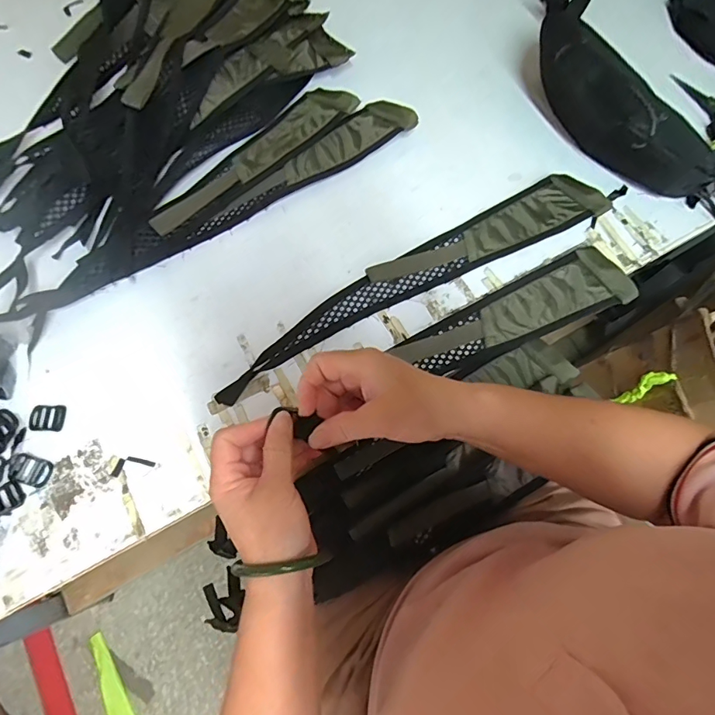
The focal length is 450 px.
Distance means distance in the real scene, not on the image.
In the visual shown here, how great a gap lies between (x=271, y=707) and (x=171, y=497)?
0.22 meters

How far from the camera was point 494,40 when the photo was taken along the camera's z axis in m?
0.62

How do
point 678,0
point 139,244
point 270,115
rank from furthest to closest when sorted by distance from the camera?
1. point 678,0
2. point 270,115
3. point 139,244

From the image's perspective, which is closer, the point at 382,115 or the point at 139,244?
the point at 139,244

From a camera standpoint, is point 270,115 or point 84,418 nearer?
point 84,418

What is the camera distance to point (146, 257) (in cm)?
51.0

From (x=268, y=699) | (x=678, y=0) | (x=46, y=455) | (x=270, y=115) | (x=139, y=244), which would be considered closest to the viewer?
(x=268, y=699)

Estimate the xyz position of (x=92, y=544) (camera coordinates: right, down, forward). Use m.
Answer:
(-0.251, 0.177, 0.426)

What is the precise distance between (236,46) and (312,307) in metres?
0.35

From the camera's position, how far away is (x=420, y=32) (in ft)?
2.12

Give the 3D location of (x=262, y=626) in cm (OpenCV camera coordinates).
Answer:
(-6.3, 17.7, 29.6)

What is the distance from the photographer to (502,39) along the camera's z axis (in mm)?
622

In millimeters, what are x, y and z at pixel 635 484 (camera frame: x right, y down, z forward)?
(209, 95, 338)

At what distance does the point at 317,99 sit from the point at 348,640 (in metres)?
0.63

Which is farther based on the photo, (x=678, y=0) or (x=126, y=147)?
(x=678, y=0)

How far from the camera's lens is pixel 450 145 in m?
0.57

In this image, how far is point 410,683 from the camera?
29.4 cm

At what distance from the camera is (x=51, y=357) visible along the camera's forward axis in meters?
0.48

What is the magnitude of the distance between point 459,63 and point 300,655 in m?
0.70

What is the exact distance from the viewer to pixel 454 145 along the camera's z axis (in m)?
0.57

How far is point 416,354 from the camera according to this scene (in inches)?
19.24

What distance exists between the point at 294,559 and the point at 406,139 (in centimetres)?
50.6

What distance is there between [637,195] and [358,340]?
0.40 m
